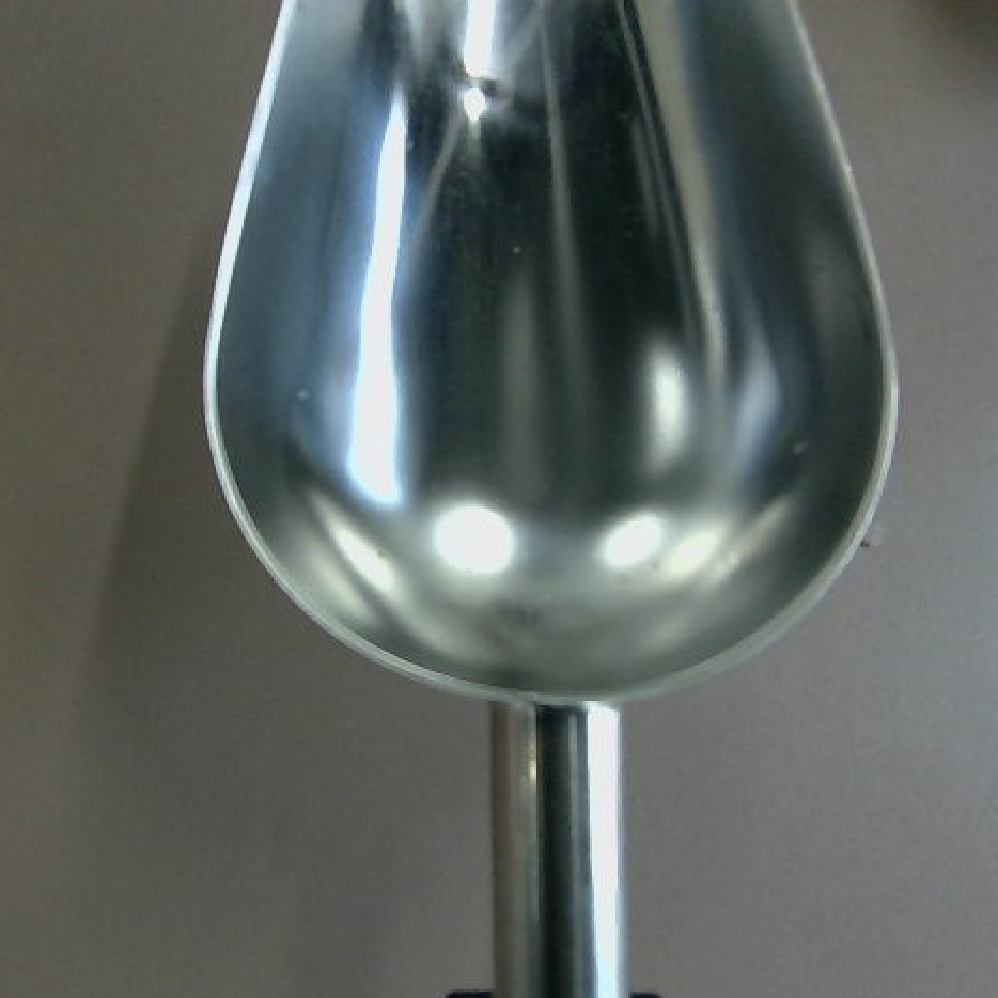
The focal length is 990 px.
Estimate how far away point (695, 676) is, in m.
0.124
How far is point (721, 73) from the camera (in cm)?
15.2
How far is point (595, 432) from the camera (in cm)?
13.4
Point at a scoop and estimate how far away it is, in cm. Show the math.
Pixel: (548, 364)
Opposite edges: (236, 512), (870, 512)
Span in pixels = 870 - 236 = 634 px
True span ~ 8.8 cm
Distance = focal length * true span / span in pixels = 990 * 8.8 / 634 = 13.7 cm
